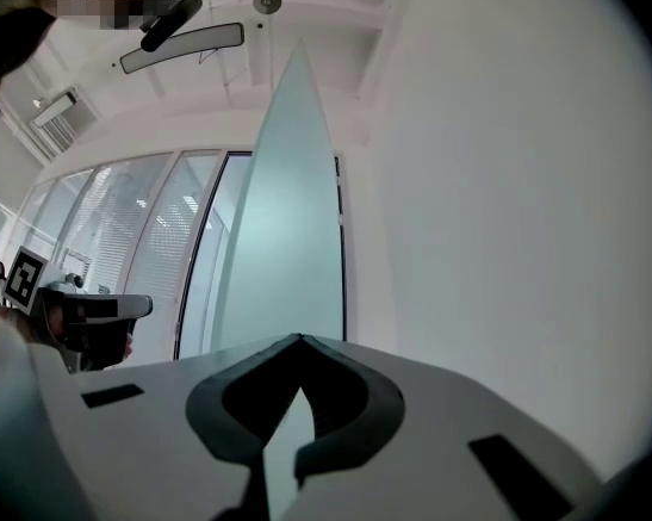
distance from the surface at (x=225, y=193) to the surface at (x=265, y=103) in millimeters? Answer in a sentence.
I'd say 1297 mm.

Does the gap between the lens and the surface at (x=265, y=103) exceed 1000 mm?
Yes.

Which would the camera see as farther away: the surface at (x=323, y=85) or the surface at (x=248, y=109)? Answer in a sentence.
The surface at (x=323, y=85) is further away.

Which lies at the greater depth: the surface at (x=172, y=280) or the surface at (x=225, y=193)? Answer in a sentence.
The surface at (x=225, y=193), it's more distant.

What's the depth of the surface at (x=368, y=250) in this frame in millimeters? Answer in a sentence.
Its depth is about 1072 mm.

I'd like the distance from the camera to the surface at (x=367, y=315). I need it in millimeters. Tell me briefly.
Depth: 957 mm.

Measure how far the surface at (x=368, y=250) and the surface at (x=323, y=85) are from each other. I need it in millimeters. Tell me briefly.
Approximately 2270 mm.

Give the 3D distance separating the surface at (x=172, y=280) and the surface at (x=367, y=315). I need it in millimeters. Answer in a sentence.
I'd say 1115 mm.

